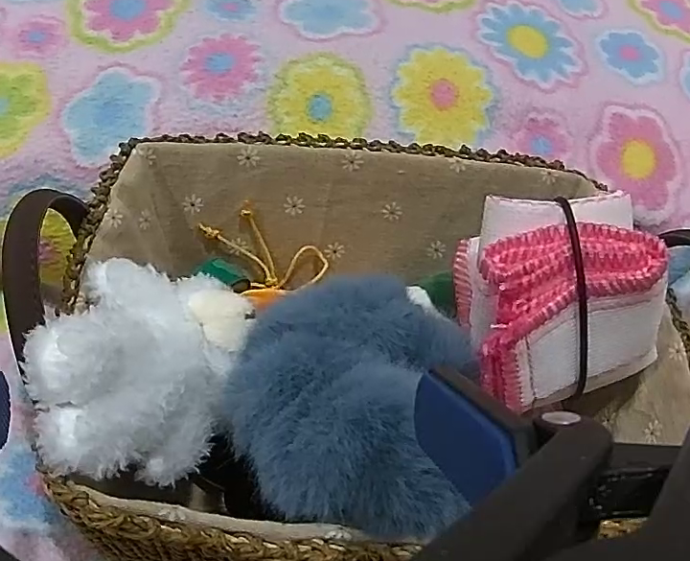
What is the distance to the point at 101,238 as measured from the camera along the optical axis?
25.9 cm

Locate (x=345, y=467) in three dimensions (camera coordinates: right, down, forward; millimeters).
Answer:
(1, 50, 188)

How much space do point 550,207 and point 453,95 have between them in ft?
0.411

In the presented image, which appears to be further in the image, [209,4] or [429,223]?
[209,4]

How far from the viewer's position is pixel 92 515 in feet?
0.563

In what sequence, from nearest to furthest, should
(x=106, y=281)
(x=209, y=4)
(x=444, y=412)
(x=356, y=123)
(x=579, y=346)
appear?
(x=444, y=412) → (x=106, y=281) → (x=579, y=346) → (x=356, y=123) → (x=209, y=4)

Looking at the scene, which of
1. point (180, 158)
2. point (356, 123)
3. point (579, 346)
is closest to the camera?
point (579, 346)

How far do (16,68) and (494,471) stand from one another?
312mm

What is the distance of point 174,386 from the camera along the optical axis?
204 millimetres

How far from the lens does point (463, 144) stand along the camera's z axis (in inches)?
13.00

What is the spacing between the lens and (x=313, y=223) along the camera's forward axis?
0.330m

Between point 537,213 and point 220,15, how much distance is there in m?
0.216

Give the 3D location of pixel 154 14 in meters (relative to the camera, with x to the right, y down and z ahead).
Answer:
(-0.101, -0.145, 0.360)

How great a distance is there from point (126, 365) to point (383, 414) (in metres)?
0.073

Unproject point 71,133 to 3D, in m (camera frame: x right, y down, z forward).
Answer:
(-0.127, -0.068, 0.312)

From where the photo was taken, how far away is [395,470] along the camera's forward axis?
0.188 m

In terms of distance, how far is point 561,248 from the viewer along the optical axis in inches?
9.33

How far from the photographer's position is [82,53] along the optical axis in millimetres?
337

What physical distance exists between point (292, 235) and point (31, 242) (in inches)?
5.53

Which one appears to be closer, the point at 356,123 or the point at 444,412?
the point at 444,412

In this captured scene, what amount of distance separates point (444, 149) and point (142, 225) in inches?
5.58

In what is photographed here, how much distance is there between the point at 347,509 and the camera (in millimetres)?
185

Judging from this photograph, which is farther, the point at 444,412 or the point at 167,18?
the point at 167,18
